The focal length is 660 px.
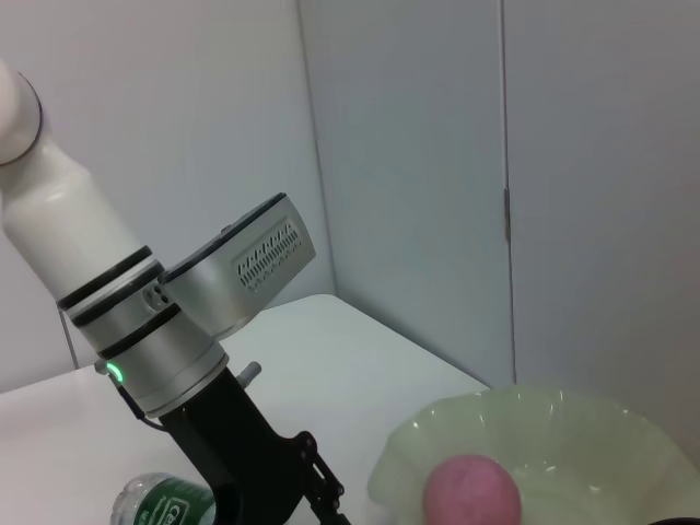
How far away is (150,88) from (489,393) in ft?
1.685

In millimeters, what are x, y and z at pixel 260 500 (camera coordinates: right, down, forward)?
(-53, 129, 364)

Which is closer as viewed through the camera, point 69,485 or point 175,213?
point 69,485

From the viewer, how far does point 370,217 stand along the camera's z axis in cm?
79.2

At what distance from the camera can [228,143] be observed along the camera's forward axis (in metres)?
0.827

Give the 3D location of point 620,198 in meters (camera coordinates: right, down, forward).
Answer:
(0.180, -0.045, 0.458)

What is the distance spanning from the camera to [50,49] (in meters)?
0.705

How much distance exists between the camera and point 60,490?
0.575m

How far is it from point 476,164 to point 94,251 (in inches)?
13.60

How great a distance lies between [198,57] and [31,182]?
47.1 centimetres

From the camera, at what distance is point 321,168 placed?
34.75 inches

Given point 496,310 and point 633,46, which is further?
point 496,310

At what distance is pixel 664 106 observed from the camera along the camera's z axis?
1.350 ft

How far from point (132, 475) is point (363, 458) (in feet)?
0.666

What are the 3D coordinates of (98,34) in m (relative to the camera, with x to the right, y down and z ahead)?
(-0.280, -0.249, 0.725)

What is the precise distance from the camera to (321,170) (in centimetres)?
88.4

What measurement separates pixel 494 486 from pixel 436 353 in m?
0.298

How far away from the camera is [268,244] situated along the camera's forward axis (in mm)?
355

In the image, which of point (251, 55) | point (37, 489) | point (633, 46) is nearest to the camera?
point (633, 46)

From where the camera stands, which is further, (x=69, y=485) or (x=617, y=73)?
(x=69, y=485)

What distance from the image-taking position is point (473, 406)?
21.12 inches

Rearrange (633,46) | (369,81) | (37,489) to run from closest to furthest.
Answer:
(633,46), (37,489), (369,81)

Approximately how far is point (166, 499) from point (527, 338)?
32.5 centimetres
